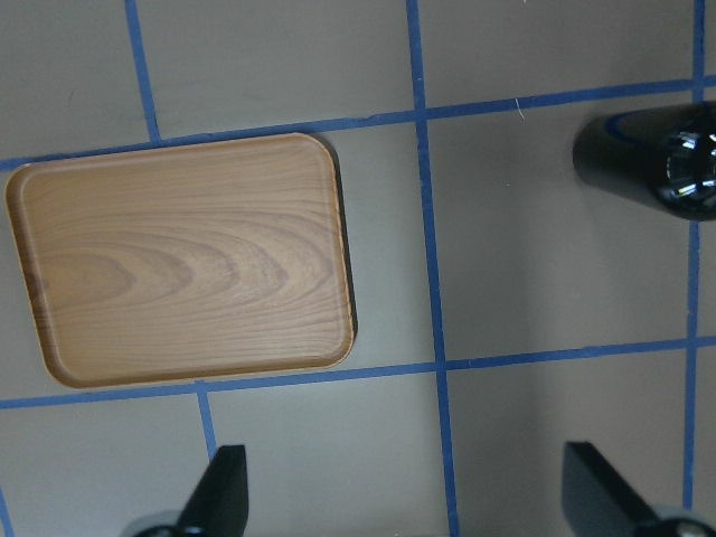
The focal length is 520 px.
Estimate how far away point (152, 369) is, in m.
0.518
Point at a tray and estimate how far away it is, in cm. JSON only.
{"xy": [187, 262], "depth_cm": 49.3}
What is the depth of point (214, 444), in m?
0.534
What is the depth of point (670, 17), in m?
0.436
